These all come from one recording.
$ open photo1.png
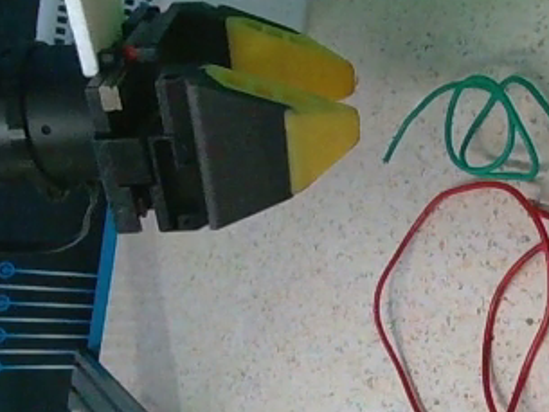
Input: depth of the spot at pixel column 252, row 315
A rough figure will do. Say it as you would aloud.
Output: Fifty-one centimetres.
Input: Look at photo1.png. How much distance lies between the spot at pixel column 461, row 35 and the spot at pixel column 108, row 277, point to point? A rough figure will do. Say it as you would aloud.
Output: Fifty-eight centimetres.
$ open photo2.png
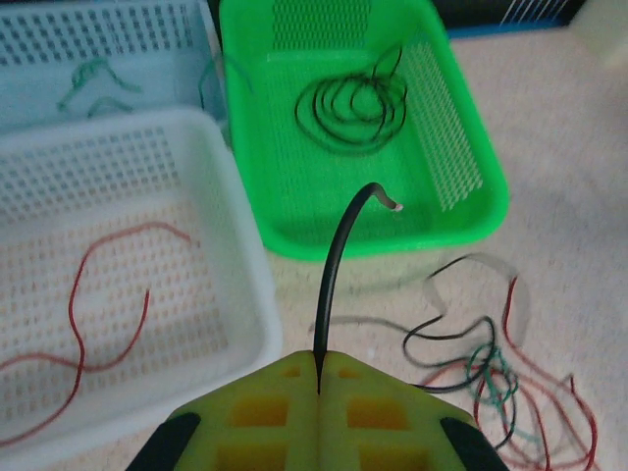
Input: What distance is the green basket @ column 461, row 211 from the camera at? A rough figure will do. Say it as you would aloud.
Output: Forty-two centimetres.
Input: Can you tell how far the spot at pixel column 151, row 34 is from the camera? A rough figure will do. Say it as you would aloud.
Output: Forty-nine centimetres.
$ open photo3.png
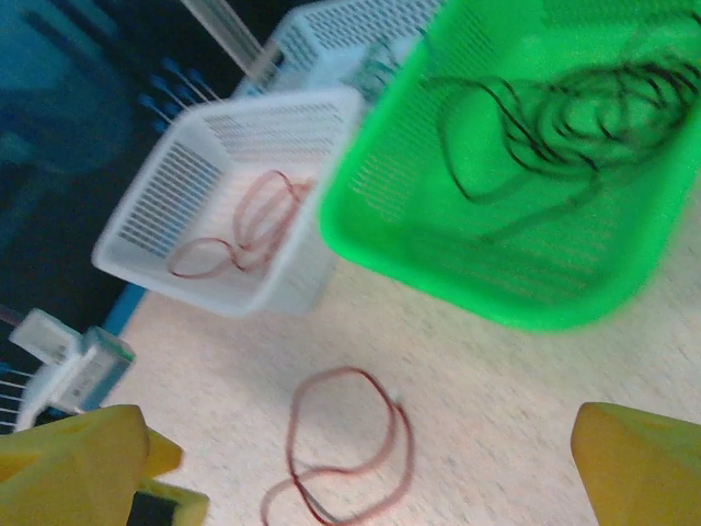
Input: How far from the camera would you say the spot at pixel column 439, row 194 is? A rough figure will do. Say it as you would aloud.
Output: Forty-five centimetres.
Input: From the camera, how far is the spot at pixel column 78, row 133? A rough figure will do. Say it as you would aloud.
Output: Sixty-two centimetres.
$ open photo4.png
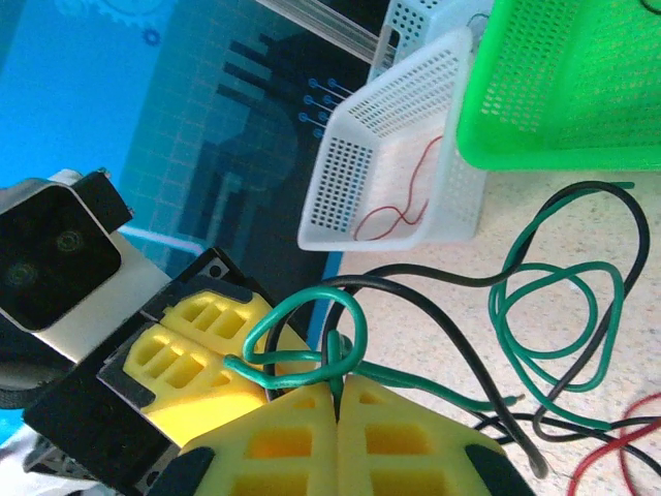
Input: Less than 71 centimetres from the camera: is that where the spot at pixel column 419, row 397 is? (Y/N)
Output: Y.
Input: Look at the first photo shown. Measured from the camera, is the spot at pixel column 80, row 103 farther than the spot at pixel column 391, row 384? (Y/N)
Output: N.
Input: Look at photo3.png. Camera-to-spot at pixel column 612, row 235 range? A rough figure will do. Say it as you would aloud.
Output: Thirty-four centimetres.
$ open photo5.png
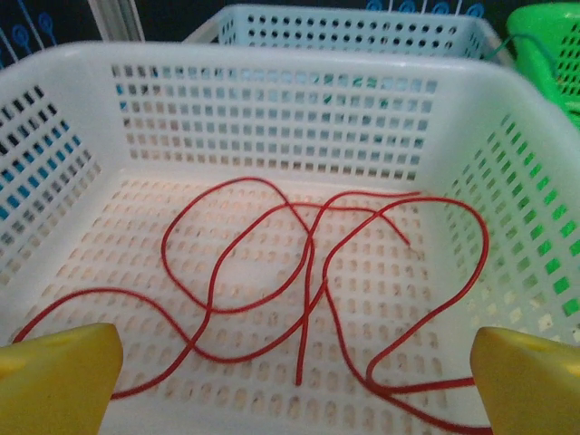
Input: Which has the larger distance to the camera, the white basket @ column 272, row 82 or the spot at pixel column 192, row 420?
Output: The white basket @ column 272, row 82.
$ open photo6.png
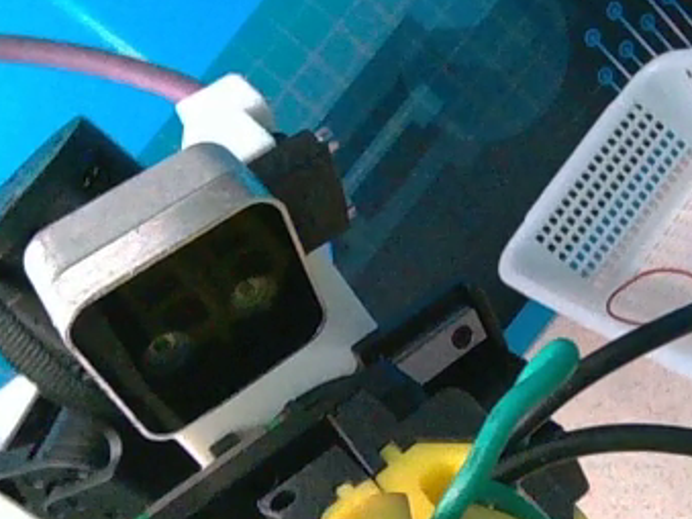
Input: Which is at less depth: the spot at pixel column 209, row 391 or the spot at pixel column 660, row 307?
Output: The spot at pixel column 209, row 391.
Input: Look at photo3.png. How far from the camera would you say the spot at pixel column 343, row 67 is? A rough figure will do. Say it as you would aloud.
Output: Sixty-six centimetres.
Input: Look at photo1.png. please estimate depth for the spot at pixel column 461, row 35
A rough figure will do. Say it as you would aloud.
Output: Thirty-six centimetres.
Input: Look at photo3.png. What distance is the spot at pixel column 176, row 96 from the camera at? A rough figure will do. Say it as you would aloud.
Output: Seventy-one centimetres.
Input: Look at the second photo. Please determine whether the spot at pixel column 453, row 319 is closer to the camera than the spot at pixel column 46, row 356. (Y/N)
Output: N.
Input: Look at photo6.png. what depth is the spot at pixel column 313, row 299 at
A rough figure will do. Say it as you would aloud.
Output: Sixteen centimetres.
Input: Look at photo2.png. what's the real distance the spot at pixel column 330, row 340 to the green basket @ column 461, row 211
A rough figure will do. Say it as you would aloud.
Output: Twenty centimetres.
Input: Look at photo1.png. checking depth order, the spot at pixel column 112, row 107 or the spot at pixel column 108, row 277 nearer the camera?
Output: The spot at pixel column 112, row 107.
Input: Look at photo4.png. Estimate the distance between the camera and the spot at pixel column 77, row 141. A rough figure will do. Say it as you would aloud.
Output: Sixty-five centimetres.
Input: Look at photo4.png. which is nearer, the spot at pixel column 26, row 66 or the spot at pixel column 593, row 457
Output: The spot at pixel column 593, row 457.
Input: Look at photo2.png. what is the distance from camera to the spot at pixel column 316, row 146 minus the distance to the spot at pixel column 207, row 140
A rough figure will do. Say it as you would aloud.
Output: Thirteen centimetres.
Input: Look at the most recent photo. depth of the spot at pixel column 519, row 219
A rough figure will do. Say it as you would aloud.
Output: Eighty-four centimetres.
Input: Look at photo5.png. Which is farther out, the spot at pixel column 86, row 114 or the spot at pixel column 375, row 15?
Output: The spot at pixel column 375, row 15.
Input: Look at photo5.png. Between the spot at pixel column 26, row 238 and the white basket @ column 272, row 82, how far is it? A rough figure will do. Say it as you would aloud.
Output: Twenty-one centimetres.
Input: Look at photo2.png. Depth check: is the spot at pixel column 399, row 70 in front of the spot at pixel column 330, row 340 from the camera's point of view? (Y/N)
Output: N.
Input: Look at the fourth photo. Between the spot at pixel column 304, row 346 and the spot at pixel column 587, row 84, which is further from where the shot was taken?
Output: The spot at pixel column 587, row 84.
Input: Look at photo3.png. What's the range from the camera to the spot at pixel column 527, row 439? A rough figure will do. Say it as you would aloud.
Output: Thirty-one centimetres.
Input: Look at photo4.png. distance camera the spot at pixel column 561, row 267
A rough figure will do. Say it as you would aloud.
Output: Thirty-eight centimetres.
